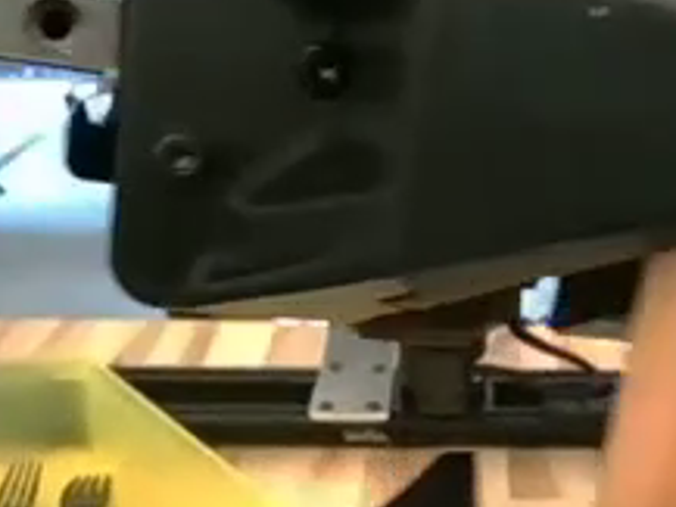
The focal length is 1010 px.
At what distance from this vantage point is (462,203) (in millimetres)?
87

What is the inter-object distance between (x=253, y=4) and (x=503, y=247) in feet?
0.131

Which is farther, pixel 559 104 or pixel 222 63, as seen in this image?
pixel 222 63

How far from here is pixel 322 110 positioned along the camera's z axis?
10.6cm

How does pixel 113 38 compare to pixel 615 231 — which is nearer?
pixel 615 231

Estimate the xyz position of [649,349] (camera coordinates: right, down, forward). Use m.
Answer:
(0.024, 0.007, 0.075)

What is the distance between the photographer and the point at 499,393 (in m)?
0.662

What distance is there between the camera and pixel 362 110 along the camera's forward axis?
0.338 feet

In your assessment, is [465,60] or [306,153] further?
[306,153]

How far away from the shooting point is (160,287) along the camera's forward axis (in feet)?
0.368

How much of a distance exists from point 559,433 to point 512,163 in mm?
572

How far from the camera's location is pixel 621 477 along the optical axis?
8.0 cm

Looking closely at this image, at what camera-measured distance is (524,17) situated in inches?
3.17

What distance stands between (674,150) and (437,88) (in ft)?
0.085

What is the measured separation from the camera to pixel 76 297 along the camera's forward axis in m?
2.949

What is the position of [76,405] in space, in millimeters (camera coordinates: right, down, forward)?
(-158, 95, 642)

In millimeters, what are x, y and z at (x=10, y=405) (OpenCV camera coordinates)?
(-195, 94, 640)

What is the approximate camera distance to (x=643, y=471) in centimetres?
7.8

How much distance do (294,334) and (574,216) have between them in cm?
71.8

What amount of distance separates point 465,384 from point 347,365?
0.093m
